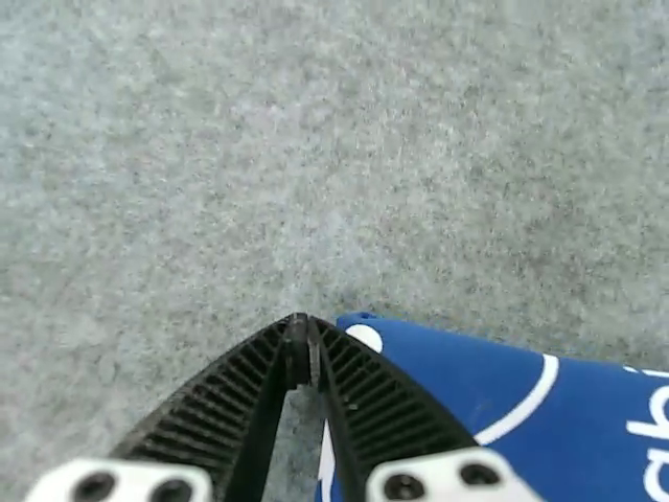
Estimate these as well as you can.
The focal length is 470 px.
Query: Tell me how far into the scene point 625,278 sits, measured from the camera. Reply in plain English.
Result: Measured from the camera, point 625,278 is 15.5 centimetres away.
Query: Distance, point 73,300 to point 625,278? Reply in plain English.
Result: Point 73,300 and point 625,278 are 17.0 centimetres apart.
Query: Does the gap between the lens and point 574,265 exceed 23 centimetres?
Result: nope
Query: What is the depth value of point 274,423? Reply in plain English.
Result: Point 274,423 is at a depth of 10.7 centimetres.
